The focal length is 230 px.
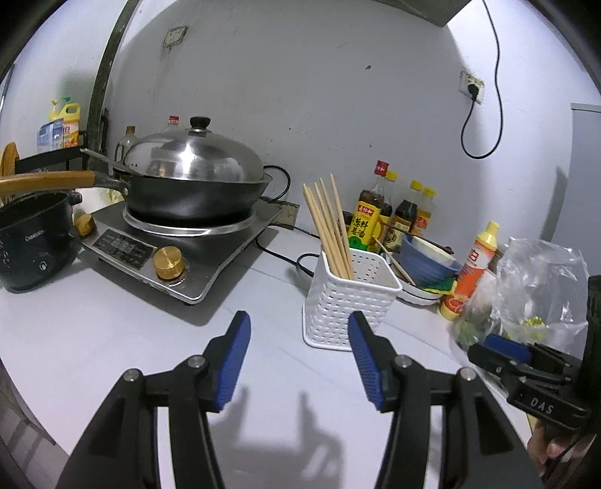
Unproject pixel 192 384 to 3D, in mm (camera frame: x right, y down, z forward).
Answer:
(-34, 42, 62)

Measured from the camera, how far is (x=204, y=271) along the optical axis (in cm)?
27.1

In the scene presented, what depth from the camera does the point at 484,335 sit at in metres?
0.303

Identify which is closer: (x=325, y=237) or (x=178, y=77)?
(x=325, y=237)

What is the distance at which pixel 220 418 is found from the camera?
0.180 meters

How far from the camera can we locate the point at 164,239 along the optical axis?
305 mm

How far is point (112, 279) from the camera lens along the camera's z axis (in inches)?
11.83

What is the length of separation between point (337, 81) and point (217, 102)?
1.187ft

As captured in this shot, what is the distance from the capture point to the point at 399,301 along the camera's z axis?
460 millimetres

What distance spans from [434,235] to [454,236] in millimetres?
79

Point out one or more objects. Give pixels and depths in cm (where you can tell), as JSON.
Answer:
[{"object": "induction cooker", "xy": [169, 248], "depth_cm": 25.5}, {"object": "lidded wok", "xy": [192, 181], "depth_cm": 27.5}, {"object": "black pot", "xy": [30, 237]}, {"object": "white perforated utensil holder", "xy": [348, 301], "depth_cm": 26.5}]

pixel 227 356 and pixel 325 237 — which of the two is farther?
pixel 325 237

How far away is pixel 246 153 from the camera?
390mm

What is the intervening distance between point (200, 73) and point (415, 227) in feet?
2.687

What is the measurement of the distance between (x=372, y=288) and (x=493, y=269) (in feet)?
1.157

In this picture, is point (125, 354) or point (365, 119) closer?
point (125, 354)

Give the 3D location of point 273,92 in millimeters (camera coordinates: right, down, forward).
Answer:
(-67, -467, 535)

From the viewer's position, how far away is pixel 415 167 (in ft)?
1.860
